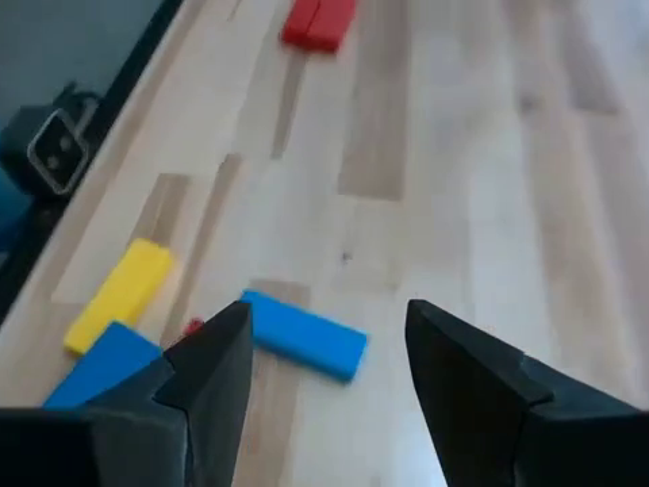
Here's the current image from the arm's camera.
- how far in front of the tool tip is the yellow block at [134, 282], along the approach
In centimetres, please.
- Approx. 13.8 centimetres.
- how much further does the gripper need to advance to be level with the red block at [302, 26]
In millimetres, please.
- Approx. 346 millimetres.
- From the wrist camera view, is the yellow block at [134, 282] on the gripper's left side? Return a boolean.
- True
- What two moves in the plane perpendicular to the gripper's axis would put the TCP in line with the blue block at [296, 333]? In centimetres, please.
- 0.5 centimetres to the left, 7.1 centimetres down.
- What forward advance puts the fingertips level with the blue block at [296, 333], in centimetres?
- Approx. 11.1 centimetres.
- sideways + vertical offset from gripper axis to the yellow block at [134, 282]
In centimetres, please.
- 10.0 centimetres to the left, 5.4 centimetres down.
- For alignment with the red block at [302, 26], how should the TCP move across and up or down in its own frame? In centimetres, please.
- 0.3 centimetres to the right, 10.3 centimetres up.
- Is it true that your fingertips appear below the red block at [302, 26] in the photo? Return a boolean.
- True.
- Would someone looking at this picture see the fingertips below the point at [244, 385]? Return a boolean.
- False.
